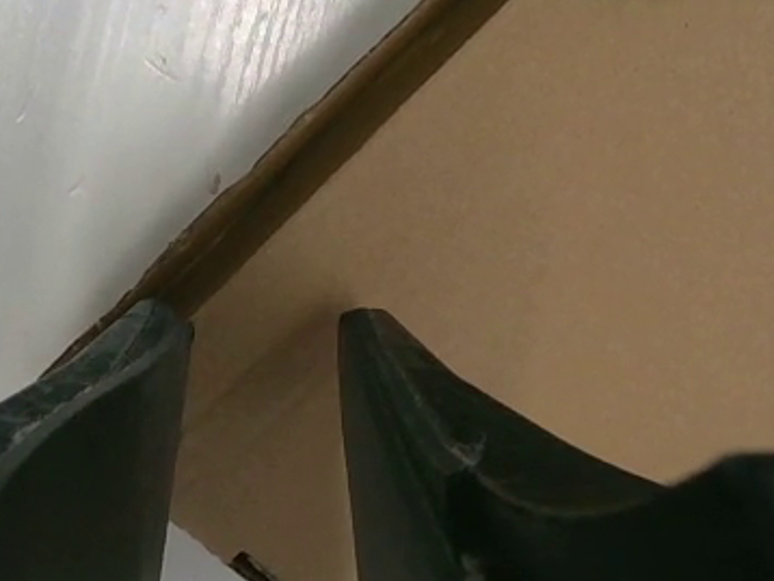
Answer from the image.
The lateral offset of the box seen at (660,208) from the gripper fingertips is 8 cm right.
